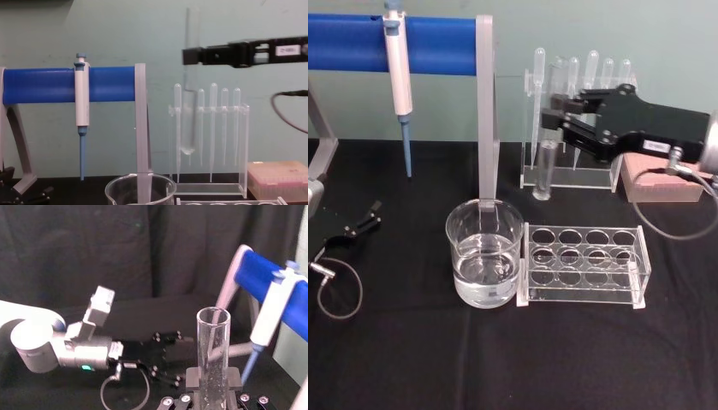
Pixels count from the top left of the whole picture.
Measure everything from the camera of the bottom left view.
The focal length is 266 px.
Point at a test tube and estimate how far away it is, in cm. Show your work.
Location: (212, 347)
Opposite edges: (197, 368), (227, 368)
Size in the image = 227 − 197 = 30 px
True size ≈ 1.5 cm
Distance from the camera = focal length × true size / size in the image = 266 × 1.5 / 30 = 13.3 cm
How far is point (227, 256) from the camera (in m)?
0.91
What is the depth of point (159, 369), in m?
0.45
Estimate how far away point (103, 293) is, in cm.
36.3
